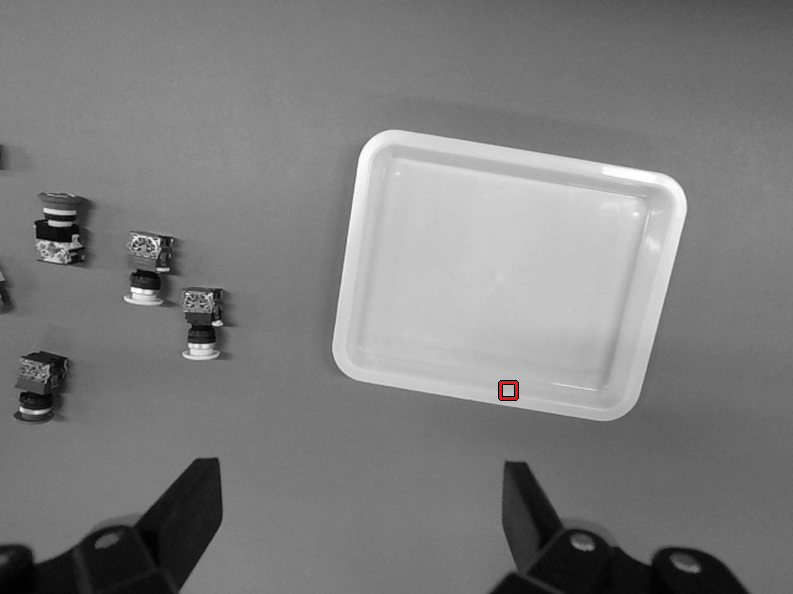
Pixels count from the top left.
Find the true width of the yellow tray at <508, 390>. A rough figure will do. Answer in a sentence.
The breadth of the yellow tray at <508, 390> is about 0.33 m.
